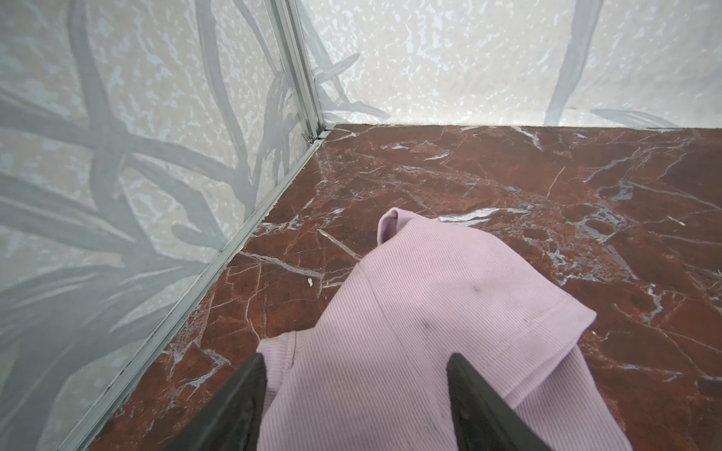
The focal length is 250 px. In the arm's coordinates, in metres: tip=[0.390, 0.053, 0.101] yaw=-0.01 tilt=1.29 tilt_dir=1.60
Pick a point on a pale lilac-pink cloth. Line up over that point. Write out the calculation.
Pale lilac-pink cloth: at (442, 293)
Where the gripper would land: (380, 428)
Error right in the image: about 0.047 m
Error up in the image: about 0.054 m
Image right, in the arm's axes = (cos(yaw), sin(yaw)) = (cos(-0.01), sin(-0.01)) = (1.000, -0.010)
Image up, in the arm's axes = (-sin(yaw), cos(yaw)) = (0.010, 1.000)
Move = error right * image right + error up * image up = 0.047 * (1.000, -0.010) + 0.054 * (0.010, 1.000) = (0.048, 0.054) m
Goal = tip + move = (0.390, 0.053) + (0.048, 0.054) = (0.438, 0.107) m
Distance to move = sqrt(0.048^2 + 0.054^2) = 0.072 m
Lined up to begin with (within 0.02 m)? 0.072 >= 0.02, so no
